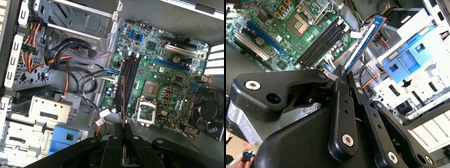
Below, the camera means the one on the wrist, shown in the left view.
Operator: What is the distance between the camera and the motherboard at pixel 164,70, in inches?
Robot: The depth is 14.5 inches.
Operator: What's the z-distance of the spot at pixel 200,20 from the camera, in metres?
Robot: I'd say 0.277 metres.
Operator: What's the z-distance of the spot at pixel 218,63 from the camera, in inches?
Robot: It's about 12.9 inches away.
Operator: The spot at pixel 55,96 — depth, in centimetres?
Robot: Estimated at 31.5 centimetres.
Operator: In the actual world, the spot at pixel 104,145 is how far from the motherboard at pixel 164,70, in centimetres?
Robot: It's about 31.0 centimetres.
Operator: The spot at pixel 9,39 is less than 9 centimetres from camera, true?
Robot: no
